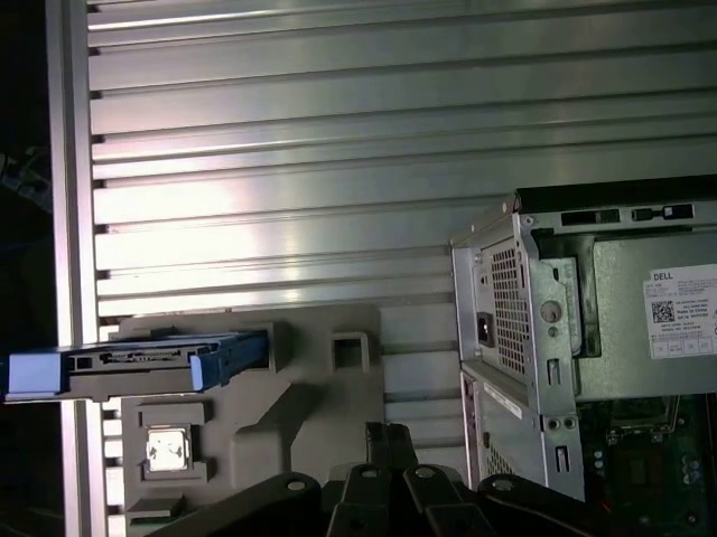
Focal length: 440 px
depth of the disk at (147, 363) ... 21.8 cm
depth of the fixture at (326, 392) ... 36.4 cm
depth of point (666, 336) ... 20.8 cm
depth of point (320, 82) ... 38.2 cm
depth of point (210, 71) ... 38.5 cm
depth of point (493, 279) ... 30.1 cm
